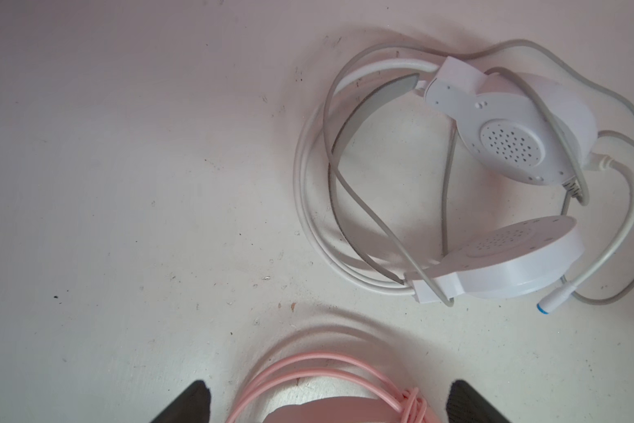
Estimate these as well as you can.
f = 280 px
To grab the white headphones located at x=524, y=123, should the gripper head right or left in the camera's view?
right

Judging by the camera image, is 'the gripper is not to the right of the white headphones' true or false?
true

